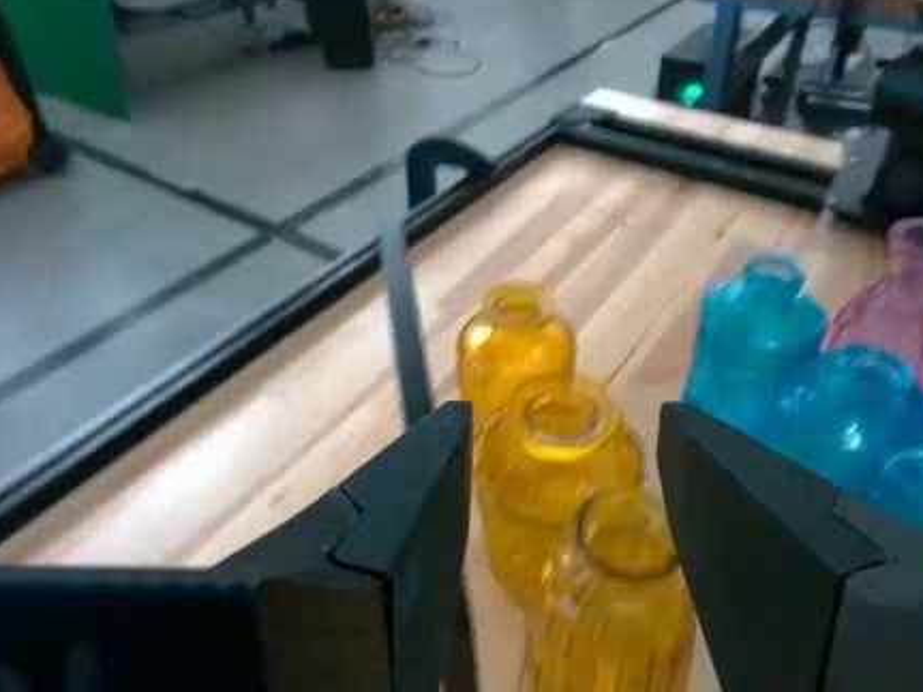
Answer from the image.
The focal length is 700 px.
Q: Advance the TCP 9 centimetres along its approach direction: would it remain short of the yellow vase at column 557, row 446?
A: Yes.
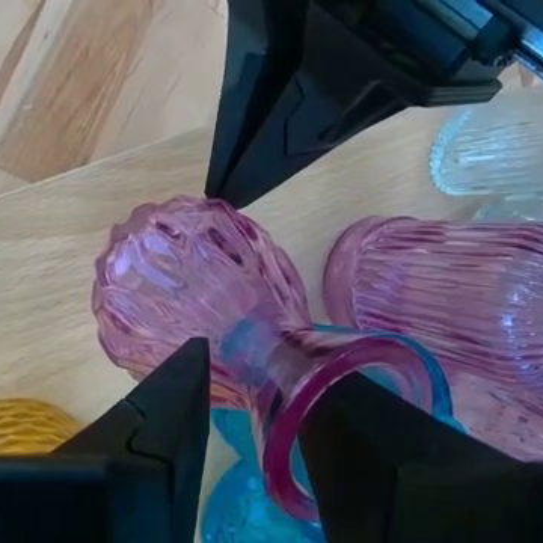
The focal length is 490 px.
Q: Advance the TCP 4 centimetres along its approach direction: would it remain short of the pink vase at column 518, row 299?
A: Yes.
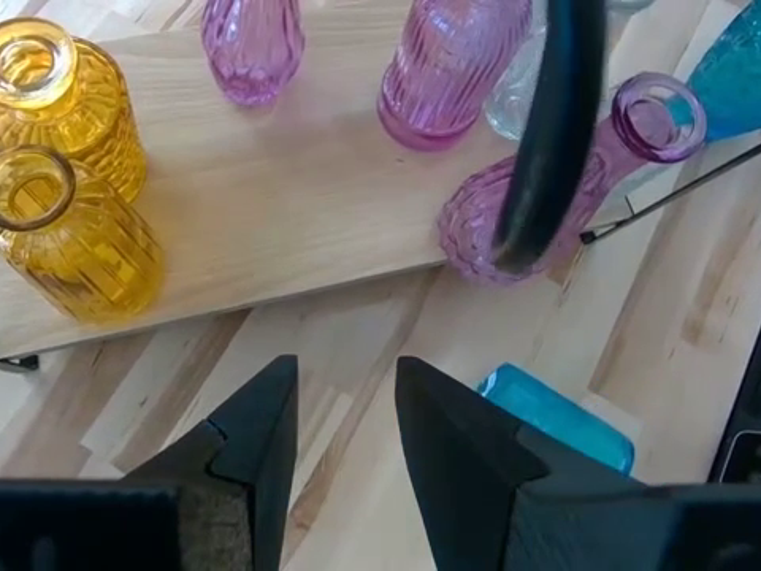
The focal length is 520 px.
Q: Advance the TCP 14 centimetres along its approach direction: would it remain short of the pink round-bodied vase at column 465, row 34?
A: Yes.
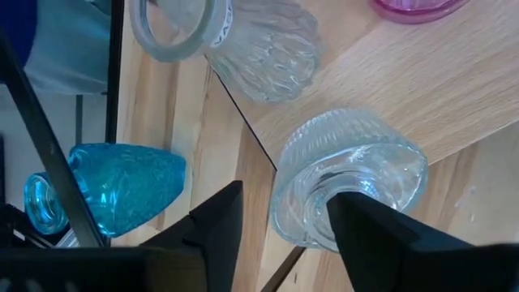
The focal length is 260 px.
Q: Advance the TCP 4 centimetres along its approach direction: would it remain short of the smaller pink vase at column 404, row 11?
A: Yes.
